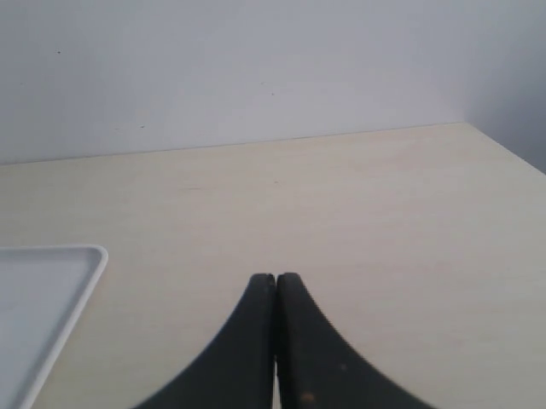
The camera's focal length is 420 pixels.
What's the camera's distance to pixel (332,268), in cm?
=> 41.6 centimetres
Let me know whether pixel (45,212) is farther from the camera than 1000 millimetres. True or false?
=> false
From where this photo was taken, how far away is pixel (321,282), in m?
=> 0.400 metres
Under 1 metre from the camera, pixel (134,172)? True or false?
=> true
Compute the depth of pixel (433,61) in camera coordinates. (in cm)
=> 66.2 centimetres
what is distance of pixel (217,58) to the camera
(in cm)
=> 62.2 centimetres
